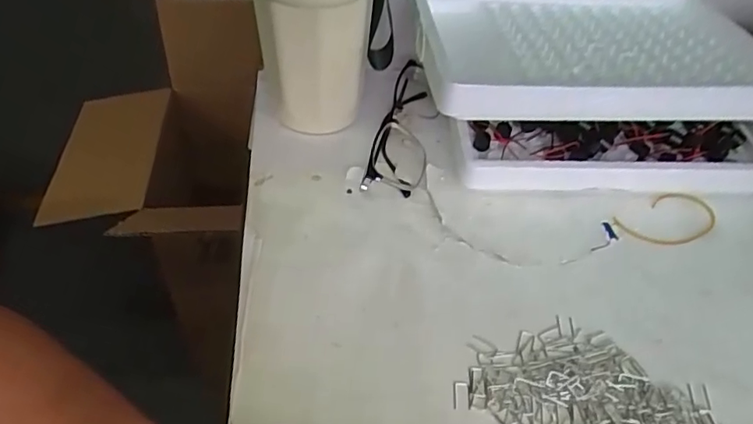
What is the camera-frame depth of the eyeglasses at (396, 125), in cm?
42.4
